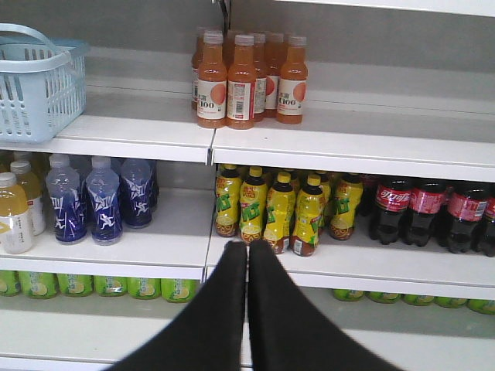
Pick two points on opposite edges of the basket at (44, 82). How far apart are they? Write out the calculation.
Physical size ≈ 18.4 cm
Opposite edges: (44, 35), (44, 141)
Apparent size = 141 − 35 = 106 px
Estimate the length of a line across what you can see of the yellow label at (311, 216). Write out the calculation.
Physical size ≈ 5.5 cm
Opposite edges: (296, 215), (320, 218)
Apparent size = √((320 − 296)² + (218 − 215)²) = 24 px
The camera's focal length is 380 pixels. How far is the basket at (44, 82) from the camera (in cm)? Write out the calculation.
Distance = focal length × physical size / apparent size = 380 × 18.4 / 106 = 66.0 cm
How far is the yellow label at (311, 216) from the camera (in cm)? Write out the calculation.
Distance = focal length × physical size / apparent size = 380 × 5.5 / 24 = 87.1 cm
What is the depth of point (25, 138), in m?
0.69
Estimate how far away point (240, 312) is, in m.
0.08
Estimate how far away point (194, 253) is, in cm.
92.8
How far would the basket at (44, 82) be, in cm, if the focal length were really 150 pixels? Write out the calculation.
Distance = focal length × physical size / apparent size = 150 × 18.4 / 106 = 26.0 cm
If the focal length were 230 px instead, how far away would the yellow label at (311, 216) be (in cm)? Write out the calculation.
Distance = focal length × physical size / apparent size = 230 × 5.5 / 24 = 52.7 cm
